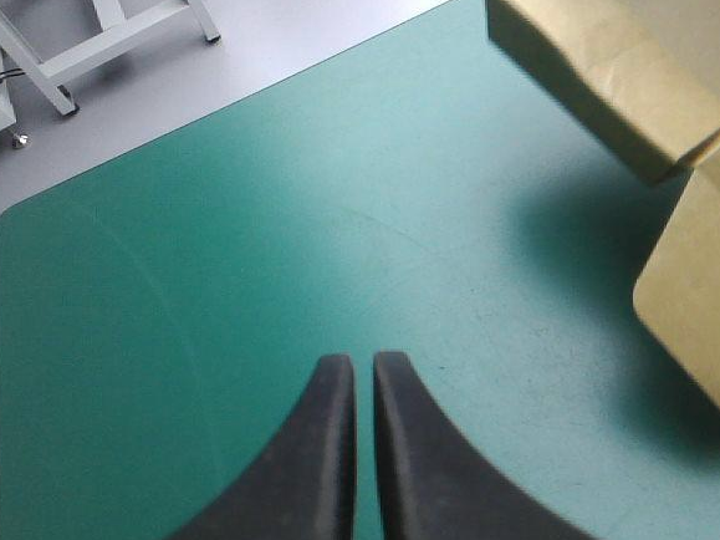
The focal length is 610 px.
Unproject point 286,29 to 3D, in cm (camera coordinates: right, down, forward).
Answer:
(-24.9, -81.8, 205.1)

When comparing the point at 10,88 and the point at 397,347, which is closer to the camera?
the point at 397,347

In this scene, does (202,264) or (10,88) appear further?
(10,88)

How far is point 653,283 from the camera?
0.403 m

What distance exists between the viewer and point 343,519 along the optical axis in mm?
93

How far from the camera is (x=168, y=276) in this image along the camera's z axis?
2.090 ft

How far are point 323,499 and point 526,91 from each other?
0.629 meters

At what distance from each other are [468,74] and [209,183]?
313 millimetres

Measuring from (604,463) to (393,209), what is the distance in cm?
28.8

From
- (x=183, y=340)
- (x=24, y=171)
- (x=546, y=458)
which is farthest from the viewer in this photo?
(x=24, y=171)

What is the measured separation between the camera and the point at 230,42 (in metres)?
2.092

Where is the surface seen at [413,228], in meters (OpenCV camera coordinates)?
(0.051, -0.040, 0.589)

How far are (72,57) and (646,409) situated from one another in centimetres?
210.2

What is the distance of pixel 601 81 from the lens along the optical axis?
41.7 cm

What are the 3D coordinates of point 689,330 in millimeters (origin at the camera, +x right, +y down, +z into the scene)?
(207, 38, 395)

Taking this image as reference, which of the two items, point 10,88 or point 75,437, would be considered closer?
point 75,437

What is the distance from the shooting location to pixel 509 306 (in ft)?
1.724

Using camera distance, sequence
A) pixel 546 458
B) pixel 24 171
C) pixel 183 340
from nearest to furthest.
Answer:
1. pixel 546 458
2. pixel 183 340
3. pixel 24 171

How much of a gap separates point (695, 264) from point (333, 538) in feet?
1.244

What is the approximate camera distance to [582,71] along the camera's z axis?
0.419 metres

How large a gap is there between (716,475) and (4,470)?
0.581 meters

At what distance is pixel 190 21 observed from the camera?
2203 mm

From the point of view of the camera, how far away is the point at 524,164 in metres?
0.592
